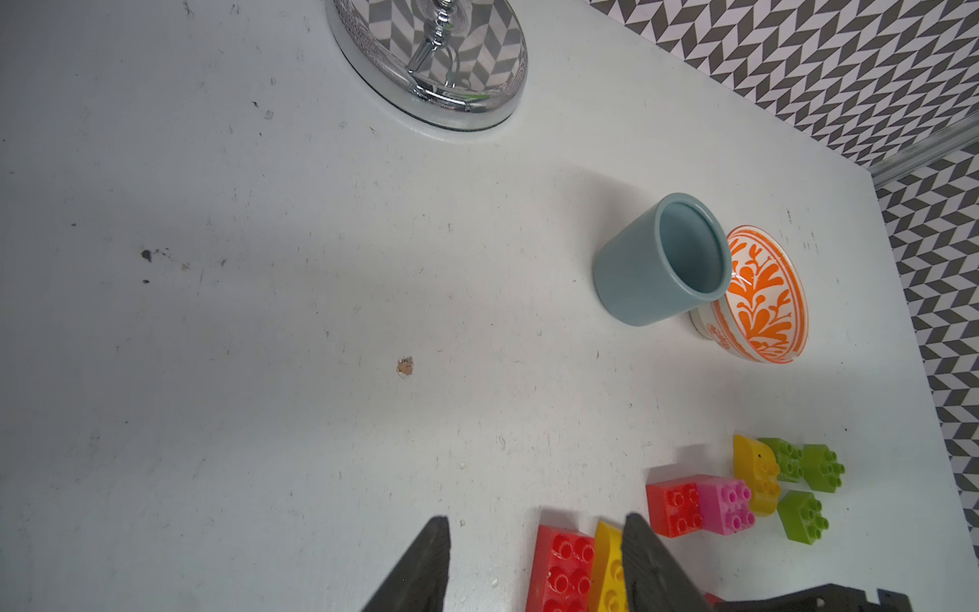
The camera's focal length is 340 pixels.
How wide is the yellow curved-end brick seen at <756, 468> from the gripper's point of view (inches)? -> 1.5 inches.
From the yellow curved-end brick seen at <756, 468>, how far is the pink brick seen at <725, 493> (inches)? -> 3.1 inches.
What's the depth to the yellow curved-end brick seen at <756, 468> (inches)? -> 11.9 inches.
